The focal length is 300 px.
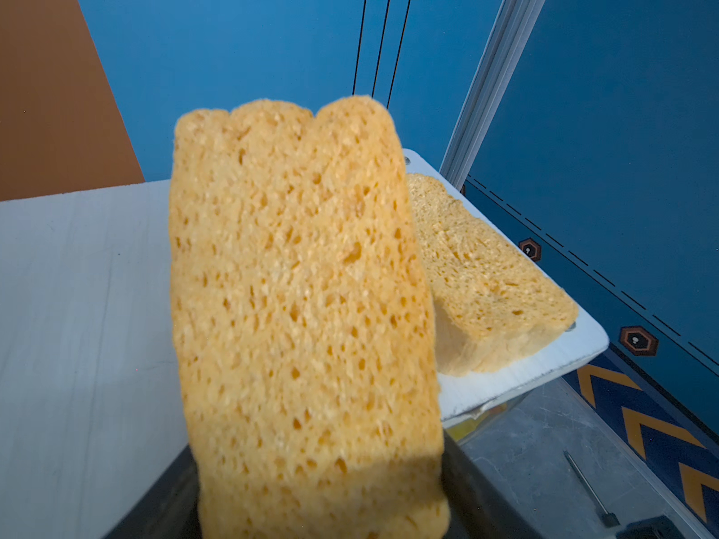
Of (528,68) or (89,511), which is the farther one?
(528,68)

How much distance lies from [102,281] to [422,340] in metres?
0.16

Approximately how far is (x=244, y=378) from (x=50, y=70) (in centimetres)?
40.7

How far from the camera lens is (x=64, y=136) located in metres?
0.30

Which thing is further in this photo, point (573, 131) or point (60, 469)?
point (573, 131)

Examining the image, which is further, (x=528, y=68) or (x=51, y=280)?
(x=528, y=68)

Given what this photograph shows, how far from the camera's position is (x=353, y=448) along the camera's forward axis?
2.86 inches

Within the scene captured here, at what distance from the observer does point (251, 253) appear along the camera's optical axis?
0.241 feet

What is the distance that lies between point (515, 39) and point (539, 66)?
5.8 centimetres

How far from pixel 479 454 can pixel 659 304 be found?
0.32 m

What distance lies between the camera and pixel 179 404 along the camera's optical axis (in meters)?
0.11

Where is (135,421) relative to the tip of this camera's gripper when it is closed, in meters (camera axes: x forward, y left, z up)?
(0.012, 0.073, -0.005)

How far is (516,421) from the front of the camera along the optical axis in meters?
0.51

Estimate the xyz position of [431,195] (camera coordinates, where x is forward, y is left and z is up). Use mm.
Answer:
(181, -40, 40)

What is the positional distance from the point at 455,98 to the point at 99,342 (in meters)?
0.64

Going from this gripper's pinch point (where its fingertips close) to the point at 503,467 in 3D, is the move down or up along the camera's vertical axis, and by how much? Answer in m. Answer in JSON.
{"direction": "down", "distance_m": 0.213}

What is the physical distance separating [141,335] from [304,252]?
0.347ft

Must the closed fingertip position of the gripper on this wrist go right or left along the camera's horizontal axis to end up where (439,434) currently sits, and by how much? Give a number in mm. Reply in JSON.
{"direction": "right", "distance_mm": 32}

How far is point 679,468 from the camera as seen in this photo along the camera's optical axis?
1.709 ft

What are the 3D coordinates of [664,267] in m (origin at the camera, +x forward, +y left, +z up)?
(0.468, -0.411, 0.003)

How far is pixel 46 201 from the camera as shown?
17.0 cm

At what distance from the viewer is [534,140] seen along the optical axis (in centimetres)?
55.8

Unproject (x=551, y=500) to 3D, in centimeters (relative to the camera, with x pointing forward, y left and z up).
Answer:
(44.7, -25.3, -29.0)

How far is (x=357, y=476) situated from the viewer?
72 millimetres

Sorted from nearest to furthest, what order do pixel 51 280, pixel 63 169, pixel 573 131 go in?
1. pixel 51 280
2. pixel 63 169
3. pixel 573 131

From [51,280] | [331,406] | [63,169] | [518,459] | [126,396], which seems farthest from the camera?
[518,459]

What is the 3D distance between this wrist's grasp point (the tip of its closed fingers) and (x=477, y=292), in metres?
0.09
